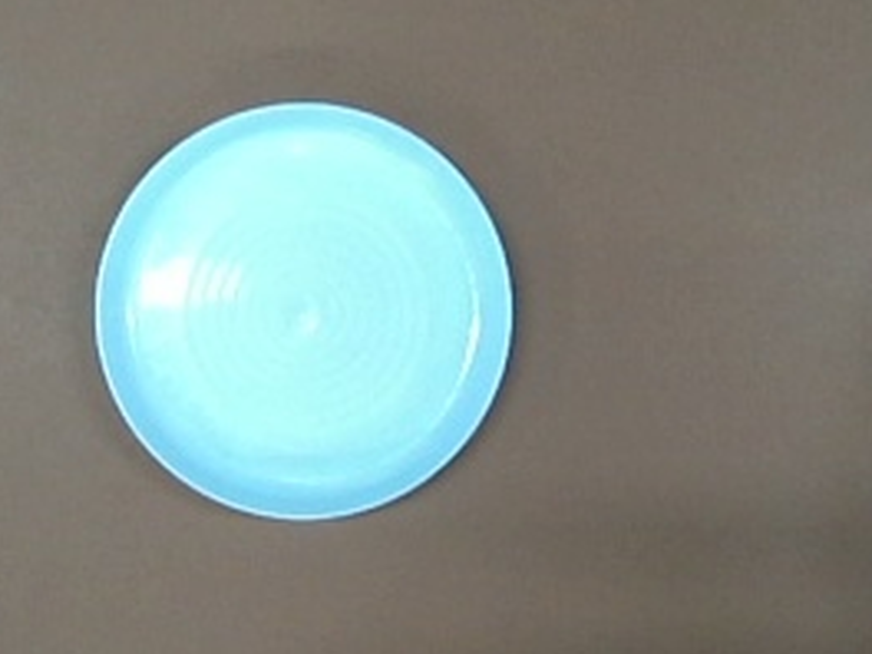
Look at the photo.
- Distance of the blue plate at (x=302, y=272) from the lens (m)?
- 0.58 m
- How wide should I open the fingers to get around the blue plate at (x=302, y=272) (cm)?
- 18 cm
